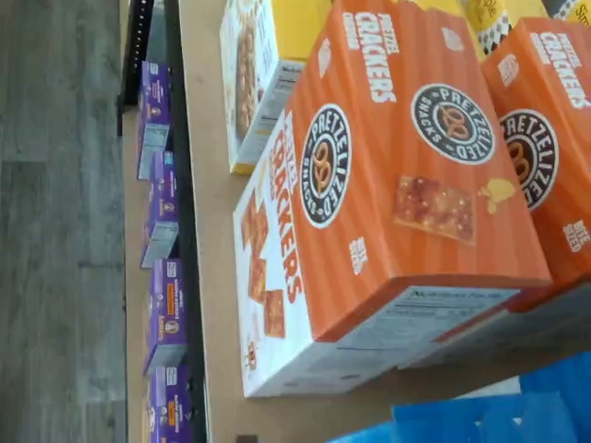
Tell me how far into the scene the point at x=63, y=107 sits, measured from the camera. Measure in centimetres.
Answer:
The point at x=63, y=107 sits about 126.0 centimetres away.
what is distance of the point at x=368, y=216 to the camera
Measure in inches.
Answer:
Somewhere near 8.3 inches.
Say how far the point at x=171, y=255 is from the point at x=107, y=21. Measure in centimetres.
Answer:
It's about 73.0 centimetres.
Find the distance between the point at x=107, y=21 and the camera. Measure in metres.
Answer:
Its depth is about 1.417 metres.
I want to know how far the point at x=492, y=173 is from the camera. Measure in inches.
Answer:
It's about 9.0 inches away.
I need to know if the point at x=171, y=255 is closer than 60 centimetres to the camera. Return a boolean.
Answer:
false
